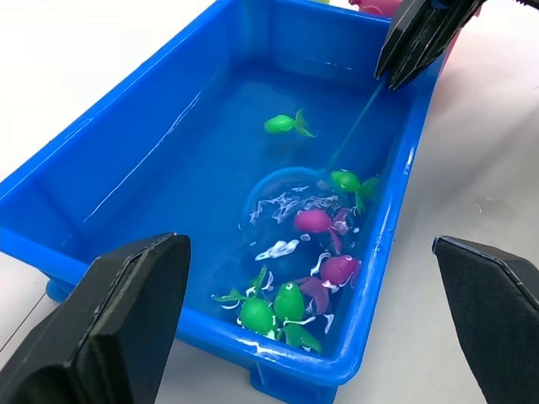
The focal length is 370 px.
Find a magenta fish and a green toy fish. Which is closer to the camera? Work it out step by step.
Magenta fish: pixel (313, 221), depth ≈ 23.1 cm
Green toy fish: pixel (279, 125), depth ≈ 28.5 cm
Comparison: 23.1 < 28.5
Answer: magenta fish
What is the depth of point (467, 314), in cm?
8.5
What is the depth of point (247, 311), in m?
0.195
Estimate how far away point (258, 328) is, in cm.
19.2
